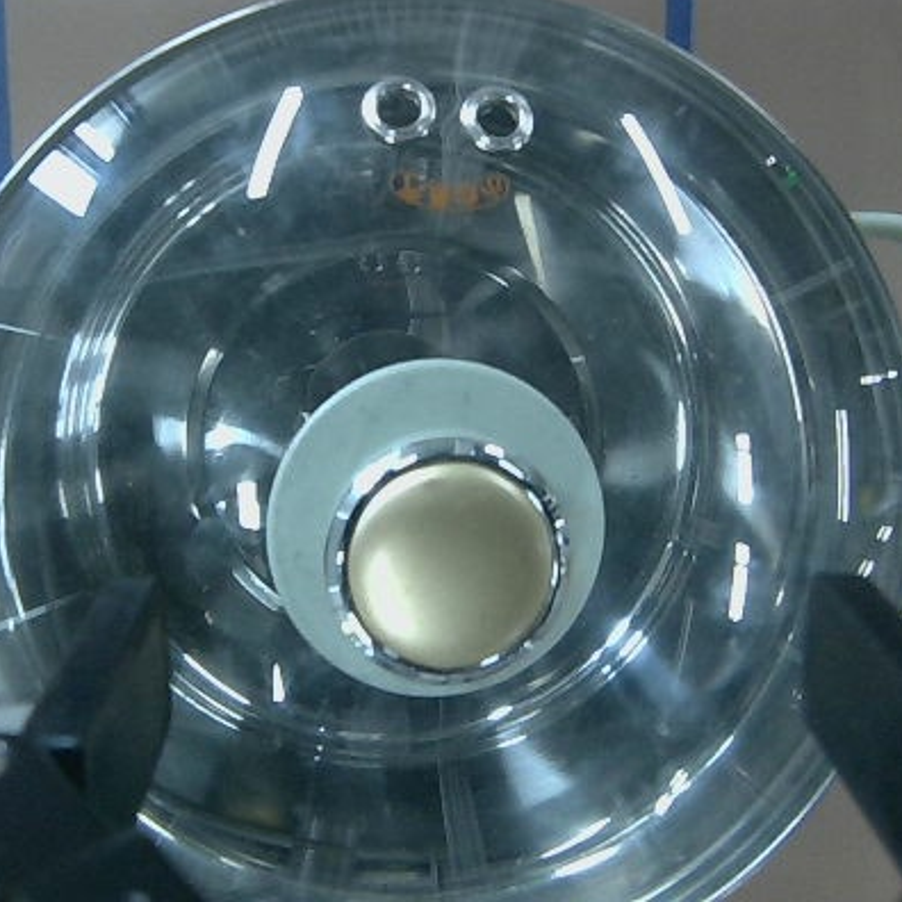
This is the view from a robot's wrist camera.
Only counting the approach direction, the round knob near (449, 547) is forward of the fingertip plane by 3 cm.
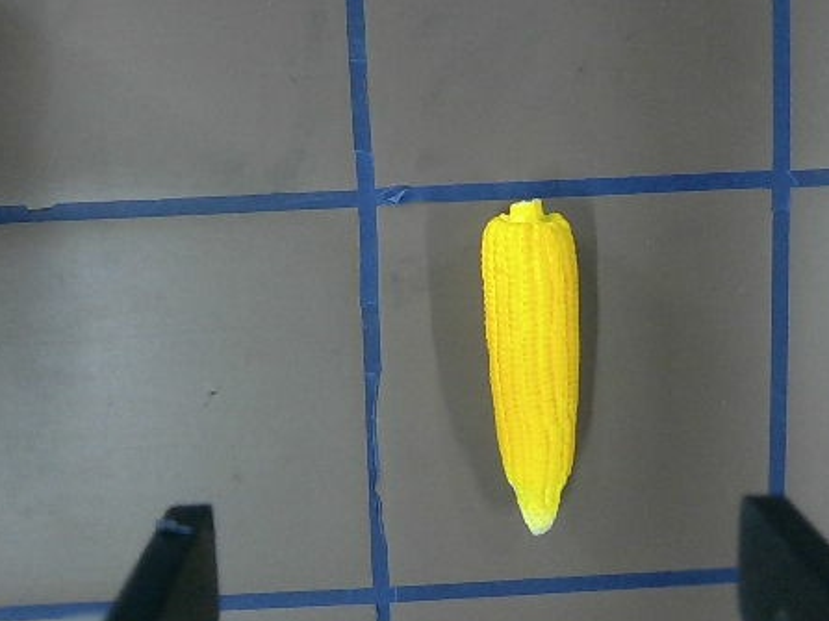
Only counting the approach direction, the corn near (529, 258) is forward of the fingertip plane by 29 cm.
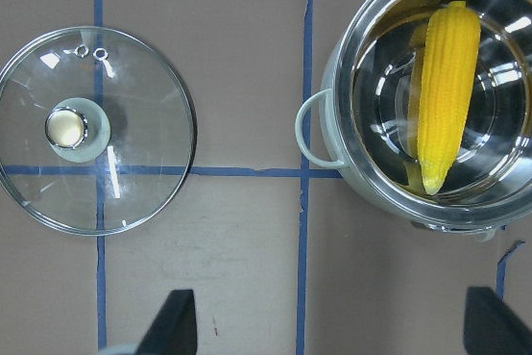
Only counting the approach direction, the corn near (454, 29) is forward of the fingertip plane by 30 cm.
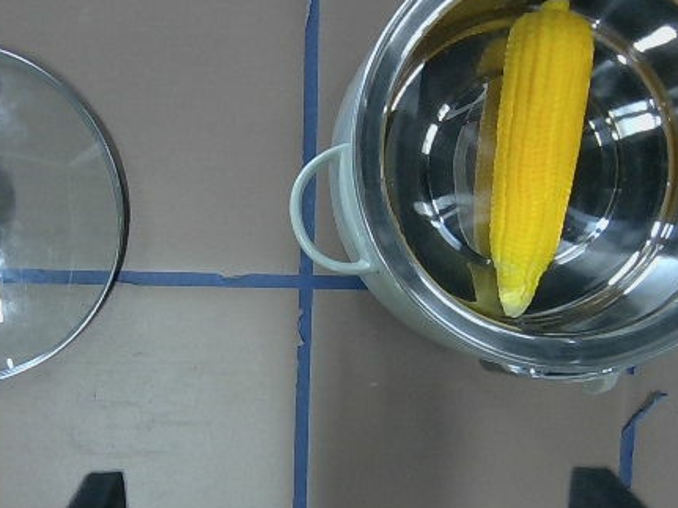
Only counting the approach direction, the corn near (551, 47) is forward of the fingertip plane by 30 cm.
